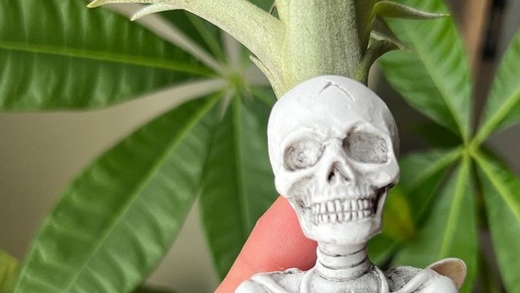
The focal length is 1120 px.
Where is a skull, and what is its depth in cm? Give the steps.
Position in the image: (333, 157)
Edges: (320, 77), (348, 245)
Span in pixels = √((348 - 320)² + (245 - 77)²) = 170 px
True span ≈ 3.3 cm
Depth = focal length × true span / span in pixels = 1120 × 3.3 / 170 = 21.7 cm
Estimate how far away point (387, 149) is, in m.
0.225
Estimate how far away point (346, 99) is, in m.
0.220
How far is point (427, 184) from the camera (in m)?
0.308
